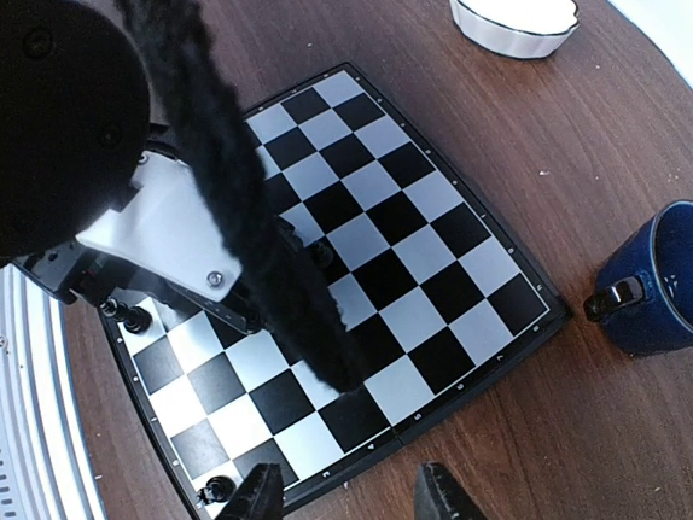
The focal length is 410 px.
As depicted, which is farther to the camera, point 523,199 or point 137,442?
point 523,199

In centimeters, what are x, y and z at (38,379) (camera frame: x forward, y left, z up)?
(26.3, 25.5, -9.8)

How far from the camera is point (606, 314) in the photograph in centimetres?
20.0

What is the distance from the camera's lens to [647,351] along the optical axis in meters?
0.225

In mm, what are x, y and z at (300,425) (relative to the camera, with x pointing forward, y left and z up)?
(232, 28, -99)

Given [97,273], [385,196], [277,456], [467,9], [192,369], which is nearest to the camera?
[97,273]

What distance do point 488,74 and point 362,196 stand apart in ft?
0.620

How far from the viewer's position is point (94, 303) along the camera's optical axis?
160 millimetres

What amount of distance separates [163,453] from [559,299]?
28.1 centimetres

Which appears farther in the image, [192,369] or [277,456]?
[192,369]

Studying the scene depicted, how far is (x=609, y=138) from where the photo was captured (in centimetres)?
31.5

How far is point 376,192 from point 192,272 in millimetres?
166

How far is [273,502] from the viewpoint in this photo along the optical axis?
0.084m

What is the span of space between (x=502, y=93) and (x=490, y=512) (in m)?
0.339

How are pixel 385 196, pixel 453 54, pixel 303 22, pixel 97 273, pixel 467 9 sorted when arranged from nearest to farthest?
pixel 97 273, pixel 385 196, pixel 467 9, pixel 453 54, pixel 303 22

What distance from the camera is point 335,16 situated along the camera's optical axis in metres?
0.386

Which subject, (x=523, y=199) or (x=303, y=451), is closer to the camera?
(x=303, y=451)

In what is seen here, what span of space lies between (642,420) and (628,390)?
1.07 inches

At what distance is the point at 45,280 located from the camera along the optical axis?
0.469 feet

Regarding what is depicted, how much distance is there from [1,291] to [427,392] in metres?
0.383

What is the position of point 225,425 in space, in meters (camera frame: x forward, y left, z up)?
(0.233, 0.075, -0.103)

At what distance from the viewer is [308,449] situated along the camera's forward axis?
22.7 centimetres

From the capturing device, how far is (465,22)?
0.342 metres
